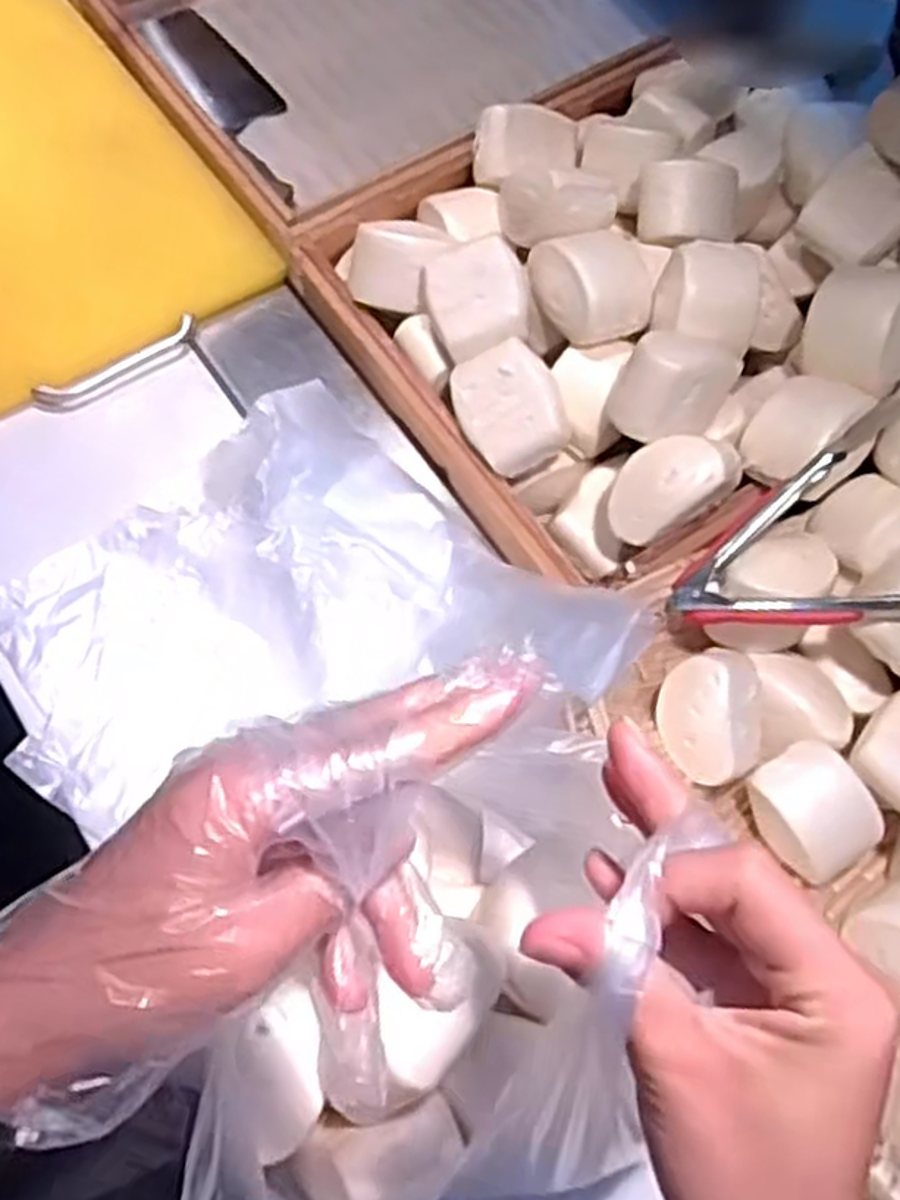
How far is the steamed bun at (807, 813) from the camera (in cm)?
66.9
